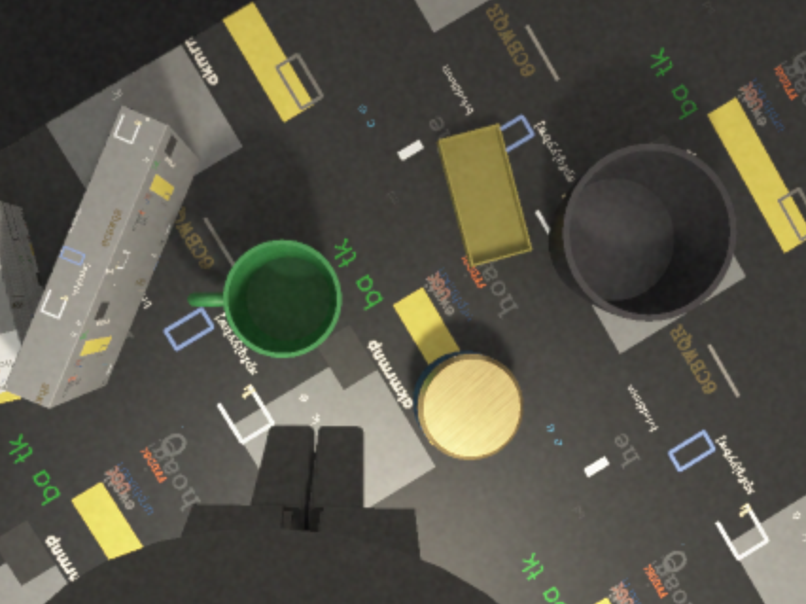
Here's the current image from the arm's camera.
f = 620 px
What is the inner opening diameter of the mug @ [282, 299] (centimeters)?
7.6 centimeters
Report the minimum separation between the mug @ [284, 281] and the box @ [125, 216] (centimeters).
4.3 centimeters
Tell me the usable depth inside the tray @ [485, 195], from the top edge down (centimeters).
0.8 centimeters
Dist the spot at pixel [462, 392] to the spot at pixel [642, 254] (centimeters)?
19.4 centimeters
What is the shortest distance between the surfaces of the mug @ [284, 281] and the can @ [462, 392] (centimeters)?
8.8 centimeters
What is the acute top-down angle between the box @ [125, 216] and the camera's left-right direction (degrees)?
67 degrees
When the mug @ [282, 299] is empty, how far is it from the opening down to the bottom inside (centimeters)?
8.0 centimeters
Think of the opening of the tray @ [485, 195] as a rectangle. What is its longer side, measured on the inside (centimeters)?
10.4 centimeters
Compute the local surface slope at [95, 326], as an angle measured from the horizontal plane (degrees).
90 degrees
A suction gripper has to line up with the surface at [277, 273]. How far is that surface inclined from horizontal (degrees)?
1 degree
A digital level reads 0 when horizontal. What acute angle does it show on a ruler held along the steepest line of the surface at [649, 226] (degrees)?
0 degrees
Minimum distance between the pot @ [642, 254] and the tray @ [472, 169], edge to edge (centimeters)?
1.4 centimeters
